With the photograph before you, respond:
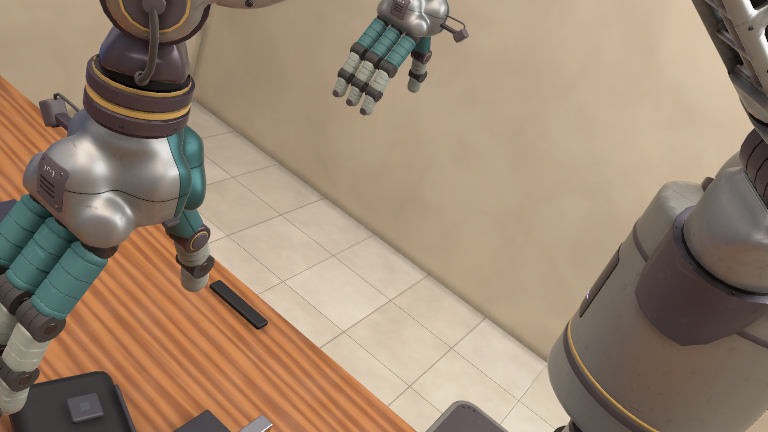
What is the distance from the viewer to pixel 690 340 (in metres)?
1.00

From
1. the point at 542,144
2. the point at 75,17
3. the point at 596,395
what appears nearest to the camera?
the point at 596,395

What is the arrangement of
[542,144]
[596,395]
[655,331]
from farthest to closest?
[542,144], [596,395], [655,331]

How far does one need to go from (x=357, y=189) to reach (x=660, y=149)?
1259 millimetres

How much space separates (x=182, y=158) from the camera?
55.7cm

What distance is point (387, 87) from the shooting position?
2.64 meters

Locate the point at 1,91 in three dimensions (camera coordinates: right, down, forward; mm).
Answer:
(-788, -256, 1348)

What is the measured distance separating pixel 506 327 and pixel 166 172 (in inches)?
88.51

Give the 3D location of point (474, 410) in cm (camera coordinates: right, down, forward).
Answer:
(25.0, 53.7, 180.7)

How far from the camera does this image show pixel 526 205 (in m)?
2.44

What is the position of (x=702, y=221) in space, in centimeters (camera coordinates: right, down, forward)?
(45.3, 0.8, 93.0)

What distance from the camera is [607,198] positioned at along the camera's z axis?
7.429 ft

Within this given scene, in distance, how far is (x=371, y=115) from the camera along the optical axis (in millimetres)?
2719

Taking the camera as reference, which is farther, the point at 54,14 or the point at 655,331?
the point at 54,14

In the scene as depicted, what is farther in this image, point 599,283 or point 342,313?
point 342,313

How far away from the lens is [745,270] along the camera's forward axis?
890mm

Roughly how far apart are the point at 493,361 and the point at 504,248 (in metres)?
0.43

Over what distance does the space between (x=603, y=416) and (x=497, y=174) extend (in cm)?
143.4

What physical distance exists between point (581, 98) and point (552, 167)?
26.5 centimetres

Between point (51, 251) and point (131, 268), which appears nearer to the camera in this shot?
point (51, 251)

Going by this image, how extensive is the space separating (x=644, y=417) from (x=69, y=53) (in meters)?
2.50

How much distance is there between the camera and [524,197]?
243.6 cm

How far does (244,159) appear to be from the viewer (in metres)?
3.00
